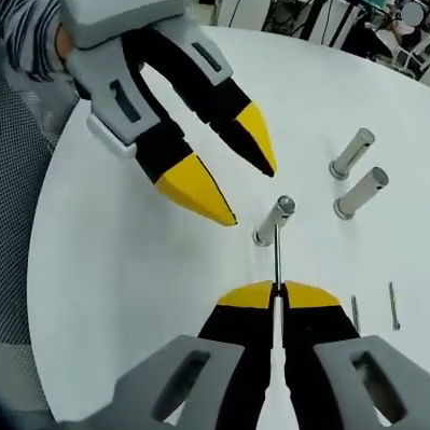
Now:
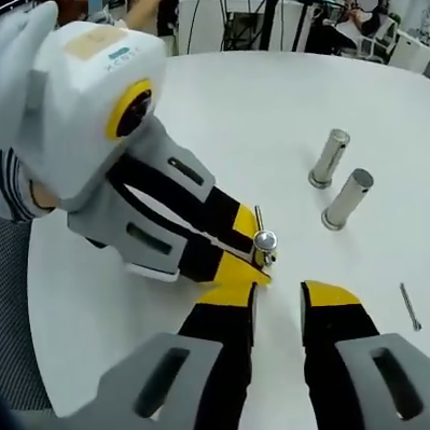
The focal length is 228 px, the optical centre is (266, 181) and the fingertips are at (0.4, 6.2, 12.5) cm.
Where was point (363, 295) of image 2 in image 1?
[355, 285]
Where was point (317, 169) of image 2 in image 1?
[338, 161]
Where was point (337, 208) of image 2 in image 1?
[349, 200]
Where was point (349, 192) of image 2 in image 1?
[363, 187]
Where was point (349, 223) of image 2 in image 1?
[358, 215]
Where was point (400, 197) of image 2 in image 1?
[406, 205]
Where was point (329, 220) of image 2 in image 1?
[340, 209]
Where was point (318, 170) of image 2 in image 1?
[339, 162]
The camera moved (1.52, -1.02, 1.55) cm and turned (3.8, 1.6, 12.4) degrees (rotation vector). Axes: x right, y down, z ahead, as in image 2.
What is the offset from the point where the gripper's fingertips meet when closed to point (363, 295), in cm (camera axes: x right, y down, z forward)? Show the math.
In image 1: (355, 285)
Lens distortion: too large to triangulate
Depth by eye ≈ 16.5 cm
Right of the camera ≈ 8.4 cm
Down from the camera ≈ 9.8 cm
Offset = (right, down, depth) - fingertips = (8.4, 9.8, 16.5) - (0.4, 6.2, 12.5) = (8.0, 3.6, 4.0) cm
Is that point where the fingertips would close? no
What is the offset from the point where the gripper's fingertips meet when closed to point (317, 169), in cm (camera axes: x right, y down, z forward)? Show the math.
In image 1: (338, 161)
Lens distortion: small
Corrected for the turn = (338, 161) rotated by (-3.8, -1.6, -12.4) degrees = (326, 162)
Disparity in x = 326 - 317 = 9 px, too small to triangulate
Depth by eye ≈ 22.8 cm
Right of the camera = (x - centre x) * depth / focal length = (317 - 266) * 22.8 / 228 = 5.1 cm
Down from the camera = (y - centre y) * depth / focal length = (169 - 181) * 22.8 / 228 = -1.2 cm
Offset = (right, down, depth) - fingertips = (5.1, -1.2, 22.8) - (0.4, 6.2, 12.5) = (4.7, -7.4, 10.3) cm
Is that point where the fingertips would close? no
